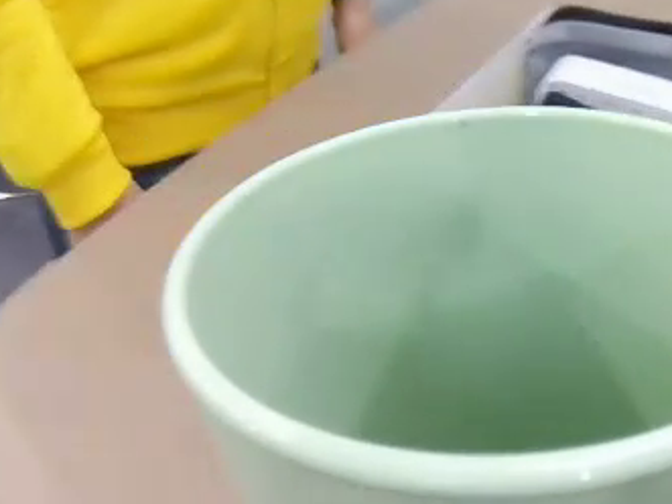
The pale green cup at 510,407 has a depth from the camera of 14 cm.
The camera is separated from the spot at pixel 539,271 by 12 cm.
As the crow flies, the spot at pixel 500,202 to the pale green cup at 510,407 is 4 cm.
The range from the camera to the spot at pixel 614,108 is 51 cm.
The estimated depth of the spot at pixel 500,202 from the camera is 12 cm.
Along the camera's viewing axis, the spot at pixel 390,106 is 64 cm out.
